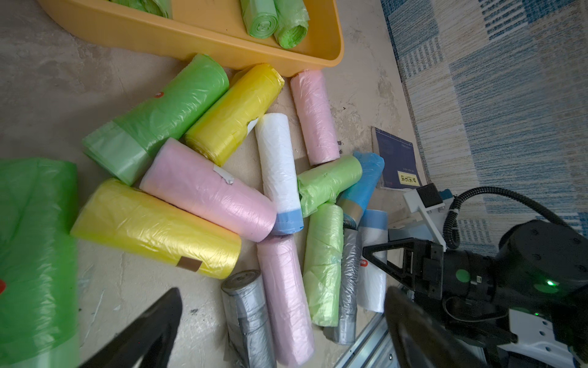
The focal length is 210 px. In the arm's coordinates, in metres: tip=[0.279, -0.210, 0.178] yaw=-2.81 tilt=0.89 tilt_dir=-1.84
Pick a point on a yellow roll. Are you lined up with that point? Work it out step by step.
Yellow roll: pixel (125, 220)
Going straight down, the gripper lands at: (210, 262)
Offset right in the image ~ -0.067 m
Offset up in the image ~ 0.034 m
Image right, in the arm's axes = (cos(yaw), sin(yaw)) = (cos(-2.81), sin(-2.81)) = (-0.946, -0.326)
Image up, in the arm's axes = (-sin(yaw), cos(yaw)) = (0.326, -0.946)
Move = offset right * image right + offset up * image up = -0.067 * (-0.946, -0.326) + 0.034 * (0.326, -0.946) = (0.074, -0.010) m
New position = tip + move = (0.279, -0.210) + (0.074, -0.010) = (0.353, -0.220) m
Distance to move = sqrt(0.074**2 + (-0.010)**2) = 0.075 m
Lined up (within 0.02 m)? 0.075 >= 0.02, so no
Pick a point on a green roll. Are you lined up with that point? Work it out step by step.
Green roll: pixel (125, 143)
Going straight down, the gripper lands at: (210, 262)
Offset right in the image ~ -0.075 m
Offset up in the image ~ 0.092 m
Image right, in the arm's axes = (cos(yaw), sin(yaw)) = (cos(-2.81), sin(-2.81)) = (-0.946, -0.326)
Image up, in the arm's axes = (-sin(yaw), cos(yaw)) = (0.326, -0.946)
Move = offset right * image right + offset up * image up = -0.075 * (-0.946, -0.326) + 0.092 * (0.326, -0.946) = (0.101, -0.063) m
New position = tip + move = (0.279, -0.210) + (0.101, -0.063) = (0.380, -0.273) m
Distance to move = sqrt(0.101**2 + (-0.063)**2) = 0.119 m
Lined up (within 0.02 m)? 0.119 >= 0.02, so no
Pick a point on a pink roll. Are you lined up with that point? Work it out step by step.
Pink roll: pixel (182, 178)
Going straight down, the gripper lands at: (210, 262)
Offset right in the image ~ -0.031 m
Offset up in the image ~ 0.069 m
Image right, in the arm's axes = (cos(yaw), sin(yaw)) = (cos(-2.81), sin(-2.81)) = (-0.946, -0.326)
Image up, in the arm's axes = (-sin(yaw), cos(yaw)) = (0.326, -0.946)
Move = offset right * image right + offset up * image up = -0.031 * (-0.946, -0.326) + 0.069 * (0.326, -0.946) = (0.052, -0.055) m
New position = tip + move = (0.279, -0.210) + (0.052, -0.055) = (0.331, -0.265) m
Distance to move = sqrt(0.052**2 + (-0.055)**2) = 0.076 m
Lined up (within 0.02 m)? 0.076 >= 0.02, so no
